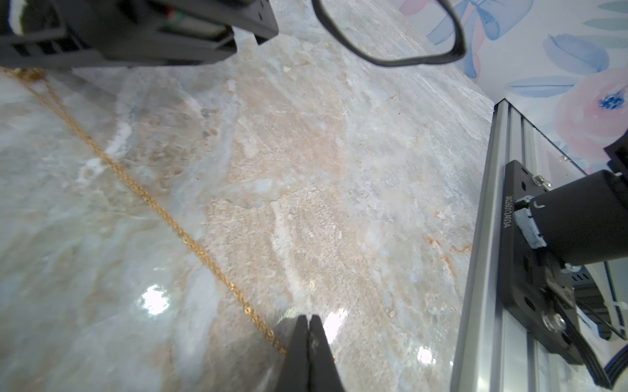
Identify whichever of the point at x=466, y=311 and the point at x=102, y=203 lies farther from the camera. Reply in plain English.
the point at x=466, y=311

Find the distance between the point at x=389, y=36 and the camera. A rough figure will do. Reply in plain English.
It's 12 inches away.

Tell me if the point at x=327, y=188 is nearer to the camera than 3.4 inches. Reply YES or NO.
NO.

